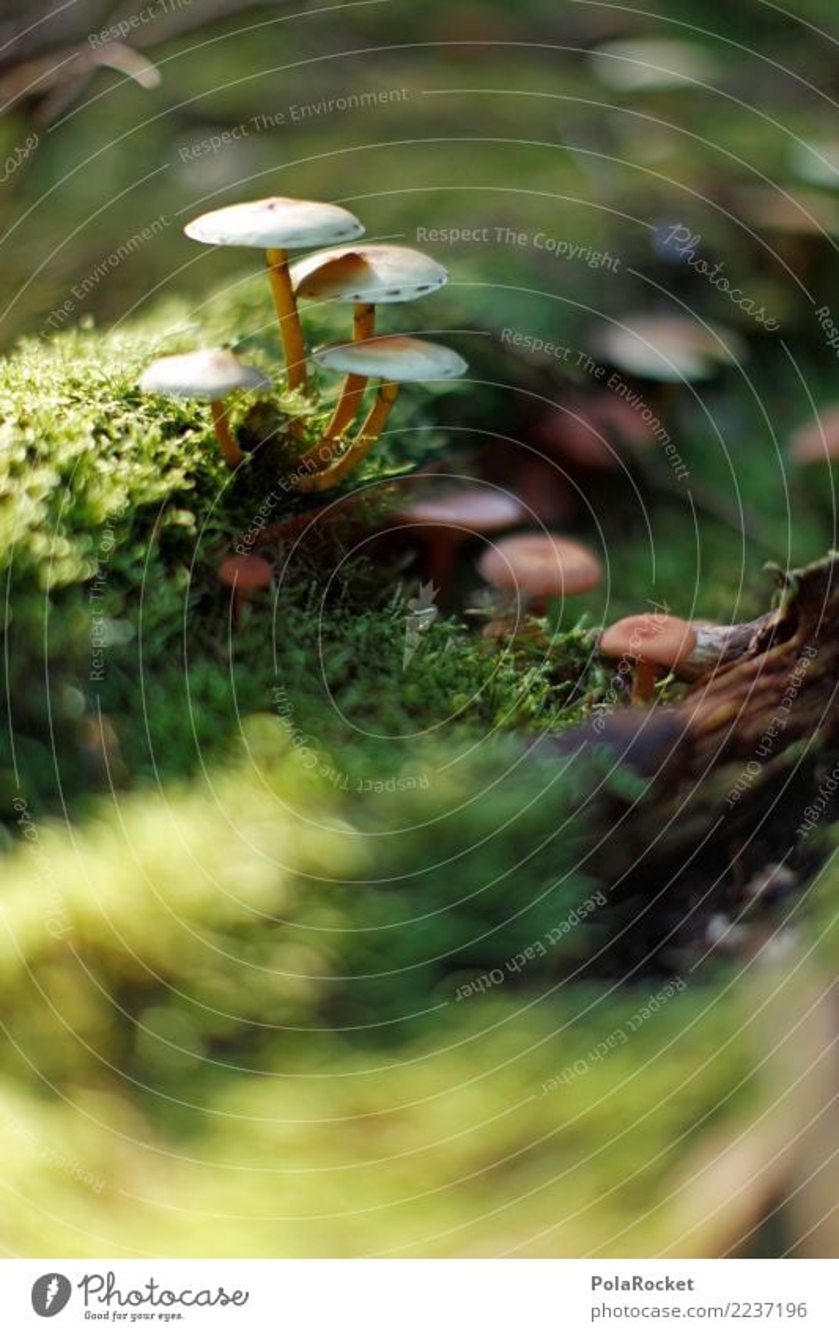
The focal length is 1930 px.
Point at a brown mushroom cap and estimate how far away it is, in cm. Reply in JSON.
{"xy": [465, 510], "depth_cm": 46.3}
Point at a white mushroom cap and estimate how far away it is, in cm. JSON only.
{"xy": [276, 224], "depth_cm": 42.2}
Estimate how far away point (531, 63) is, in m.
0.483
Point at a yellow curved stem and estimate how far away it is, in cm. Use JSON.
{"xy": [287, 318], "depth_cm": 45.7}
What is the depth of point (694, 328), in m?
0.478
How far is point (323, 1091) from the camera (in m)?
0.450
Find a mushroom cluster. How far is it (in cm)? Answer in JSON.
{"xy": [317, 285], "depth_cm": 44.4}
